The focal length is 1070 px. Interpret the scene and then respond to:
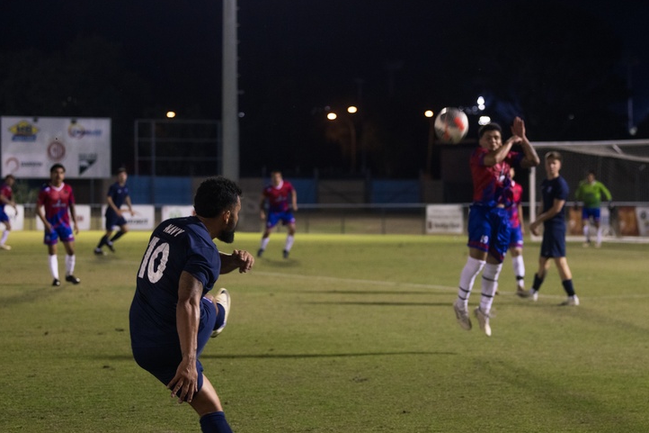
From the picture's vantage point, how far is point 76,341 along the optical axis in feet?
38.7

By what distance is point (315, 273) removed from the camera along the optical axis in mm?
22151

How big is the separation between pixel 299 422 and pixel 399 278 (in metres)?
13.1

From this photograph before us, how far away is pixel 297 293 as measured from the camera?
17528mm

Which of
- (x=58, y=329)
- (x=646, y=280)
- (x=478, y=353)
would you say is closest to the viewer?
(x=478, y=353)

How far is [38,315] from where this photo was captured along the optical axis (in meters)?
14.4

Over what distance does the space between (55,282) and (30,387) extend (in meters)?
10.0

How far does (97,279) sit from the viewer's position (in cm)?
2031

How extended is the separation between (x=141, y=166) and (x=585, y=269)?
60009 millimetres

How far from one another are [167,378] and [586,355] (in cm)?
611

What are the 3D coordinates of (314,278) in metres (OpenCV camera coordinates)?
(-0.20, 1.20, 20.71)

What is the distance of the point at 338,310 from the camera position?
1501 cm

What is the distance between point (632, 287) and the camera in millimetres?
18294

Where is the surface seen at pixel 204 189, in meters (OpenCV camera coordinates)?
(-0.63, -0.14, 5.63)

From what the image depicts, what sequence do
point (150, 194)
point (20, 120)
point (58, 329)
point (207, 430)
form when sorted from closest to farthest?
1. point (207, 430)
2. point (58, 329)
3. point (20, 120)
4. point (150, 194)

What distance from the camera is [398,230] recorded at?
158ft

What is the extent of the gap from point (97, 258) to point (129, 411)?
1917cm

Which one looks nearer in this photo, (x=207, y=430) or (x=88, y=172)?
(x=207, y=430)

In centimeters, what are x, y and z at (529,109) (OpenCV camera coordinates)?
(1383, -720, 7173)

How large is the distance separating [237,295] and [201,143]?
5974 centimetres

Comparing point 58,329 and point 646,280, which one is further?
point 646,280

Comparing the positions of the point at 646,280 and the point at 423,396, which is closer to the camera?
the point at 423,396

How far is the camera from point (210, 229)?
18.6 ft
